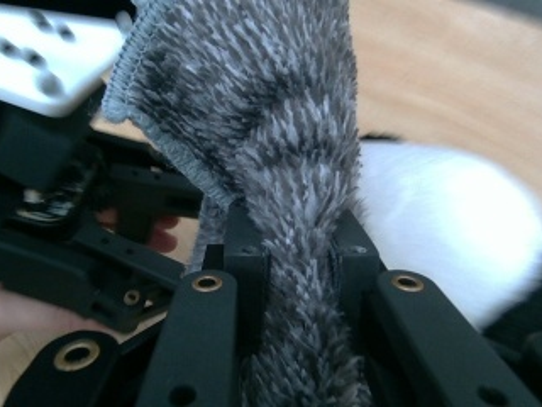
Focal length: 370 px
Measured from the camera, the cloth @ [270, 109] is 3.3 inches away.
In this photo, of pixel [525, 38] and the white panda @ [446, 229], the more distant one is pixel [525, 38].
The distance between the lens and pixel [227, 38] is 3.2 inches.
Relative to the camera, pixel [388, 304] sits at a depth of 2.6 inches.
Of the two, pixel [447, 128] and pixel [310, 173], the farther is pixel [447, 128].
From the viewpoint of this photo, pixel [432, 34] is 12.8 inches away.
